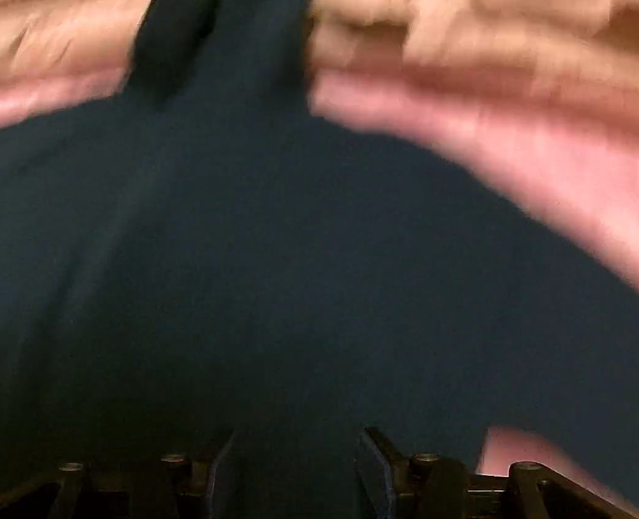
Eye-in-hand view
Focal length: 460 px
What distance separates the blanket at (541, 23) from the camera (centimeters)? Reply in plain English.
In camera coordinates, the blanket at (541, 23) has a depth of 35.4 centimeters.
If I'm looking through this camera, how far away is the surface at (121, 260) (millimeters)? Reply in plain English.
In this image, the depth of the surface at (121, 260) is roughly 217 millimeters.
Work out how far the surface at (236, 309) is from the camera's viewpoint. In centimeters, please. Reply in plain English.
The surface at (236, 309) sits 20.1 centimeters from the camera.
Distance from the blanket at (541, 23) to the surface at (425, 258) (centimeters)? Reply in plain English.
The surface at (425, 258) and the blanket at (541, 23) sit about 30.1 centimeters from each other.
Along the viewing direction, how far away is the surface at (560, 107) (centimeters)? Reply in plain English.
Measured from the camera, the surface at (560, 107) is 33.7 centimeters away.
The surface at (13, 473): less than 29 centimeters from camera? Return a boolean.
True
